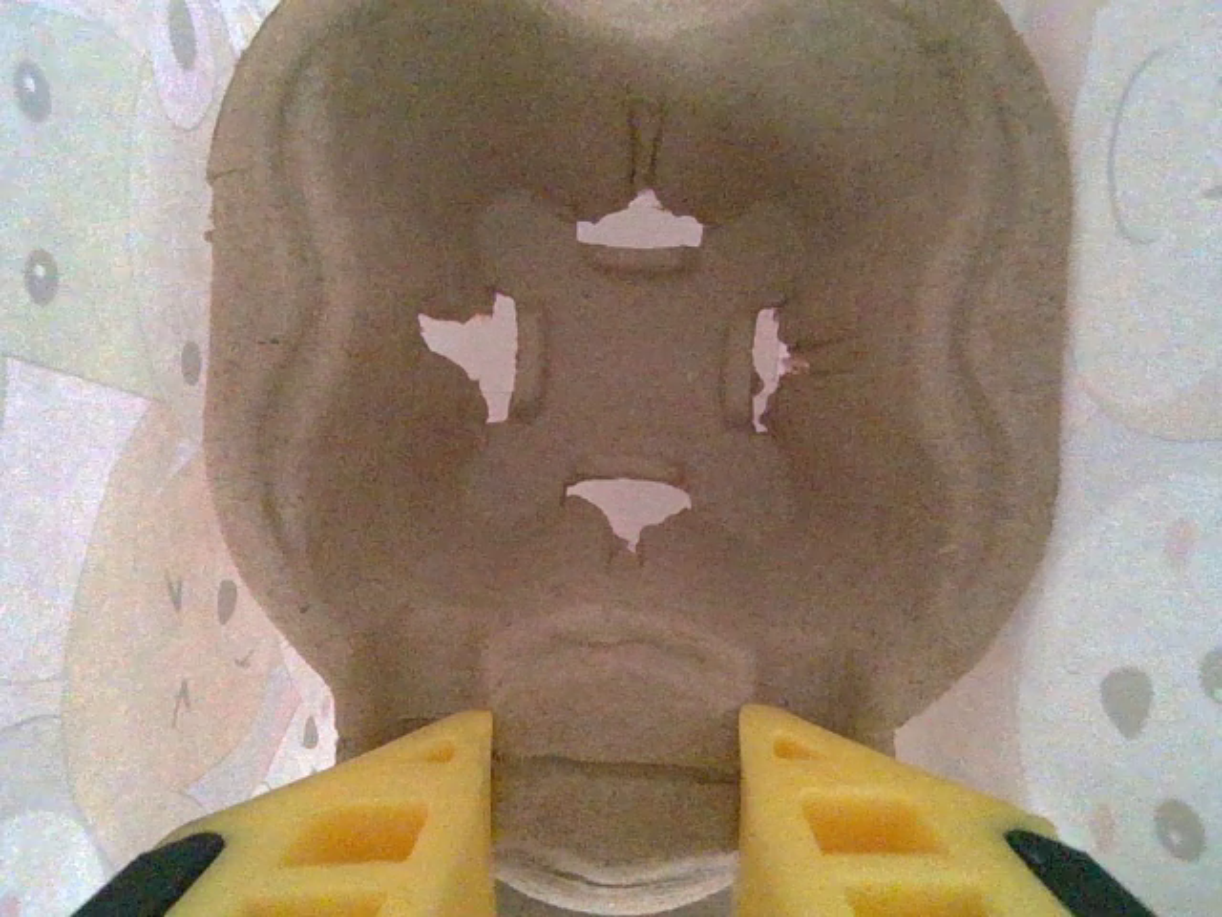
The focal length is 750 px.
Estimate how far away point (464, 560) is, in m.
0.109
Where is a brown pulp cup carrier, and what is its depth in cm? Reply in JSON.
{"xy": [631, 363], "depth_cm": 12.6}
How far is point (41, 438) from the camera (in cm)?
19.3
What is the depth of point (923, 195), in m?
0.096
